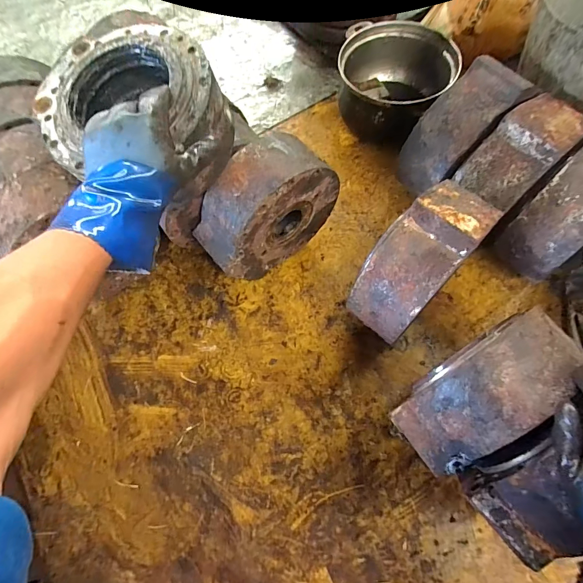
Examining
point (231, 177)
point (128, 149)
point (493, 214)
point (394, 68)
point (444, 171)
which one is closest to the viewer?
point (128, 149)

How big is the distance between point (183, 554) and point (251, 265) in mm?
438

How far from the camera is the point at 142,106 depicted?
1.248ft

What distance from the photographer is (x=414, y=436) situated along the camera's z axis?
459mm

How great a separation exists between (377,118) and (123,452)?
74.3cm

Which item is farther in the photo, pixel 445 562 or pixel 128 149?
pixel 445 562

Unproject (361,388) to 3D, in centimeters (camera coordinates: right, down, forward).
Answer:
(11.6, 16.1, 60.3)

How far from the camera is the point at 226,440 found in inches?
22.77

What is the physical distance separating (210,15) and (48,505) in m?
1.15

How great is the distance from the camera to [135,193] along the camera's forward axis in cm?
37.4

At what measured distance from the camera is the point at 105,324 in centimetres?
66.8

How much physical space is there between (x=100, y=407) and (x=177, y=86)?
506 mm

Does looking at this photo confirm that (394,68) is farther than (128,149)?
Yes

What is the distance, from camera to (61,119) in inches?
17.00

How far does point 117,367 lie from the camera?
2.080 ft

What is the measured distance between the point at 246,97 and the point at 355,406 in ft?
2.37

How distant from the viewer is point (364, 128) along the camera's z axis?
29.63 inches

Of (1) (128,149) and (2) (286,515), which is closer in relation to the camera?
(1) (128,149)

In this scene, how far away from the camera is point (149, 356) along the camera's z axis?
63.9cm

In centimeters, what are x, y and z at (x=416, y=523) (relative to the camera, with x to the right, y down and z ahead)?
(17.8, 32.9, 52.0)

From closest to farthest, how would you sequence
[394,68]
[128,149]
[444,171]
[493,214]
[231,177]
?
[128,149], [493,214], [231,177], [444,171], [394,68]

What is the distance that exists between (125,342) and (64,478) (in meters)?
0.22

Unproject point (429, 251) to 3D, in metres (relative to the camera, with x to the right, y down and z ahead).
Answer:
(0.169, -0.049, 0.448)
